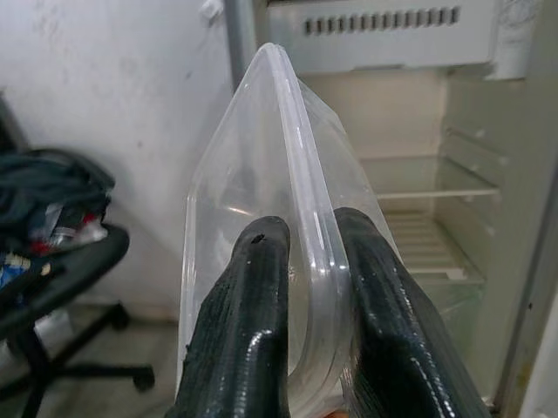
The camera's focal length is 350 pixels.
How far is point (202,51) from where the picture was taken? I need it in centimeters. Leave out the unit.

89.6

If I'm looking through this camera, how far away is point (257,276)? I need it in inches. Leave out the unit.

2.5

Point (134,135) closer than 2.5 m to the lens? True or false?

true

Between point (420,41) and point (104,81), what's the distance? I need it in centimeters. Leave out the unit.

82.9

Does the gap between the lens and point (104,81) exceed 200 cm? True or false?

false

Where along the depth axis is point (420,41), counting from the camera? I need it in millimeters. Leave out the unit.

498

